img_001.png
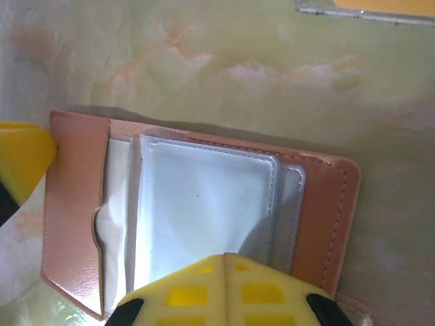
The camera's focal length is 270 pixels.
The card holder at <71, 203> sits 143 millimetres from the camera.
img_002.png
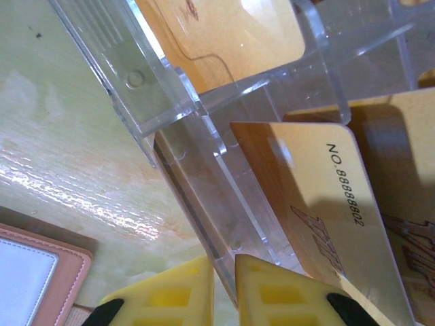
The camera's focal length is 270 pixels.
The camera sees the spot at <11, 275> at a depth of 133 millimetres.
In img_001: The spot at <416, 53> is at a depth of 64 millimetres.
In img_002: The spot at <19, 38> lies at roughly 103 millimetres from the camera.
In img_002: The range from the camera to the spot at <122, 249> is 140 millimetres.
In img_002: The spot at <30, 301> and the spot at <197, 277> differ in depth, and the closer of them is the spot at <197, 277>.
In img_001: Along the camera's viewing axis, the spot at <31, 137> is 127 millimetres out.
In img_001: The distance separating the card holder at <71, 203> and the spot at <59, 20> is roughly 101 millimetres.
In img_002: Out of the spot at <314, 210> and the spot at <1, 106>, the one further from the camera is the spot at <1, 106>.
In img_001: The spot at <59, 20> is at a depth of 144 millimetres.
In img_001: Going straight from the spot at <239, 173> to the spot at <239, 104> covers 24 millimetres.
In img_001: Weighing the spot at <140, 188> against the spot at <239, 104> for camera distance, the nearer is the spot at <239, 104>.
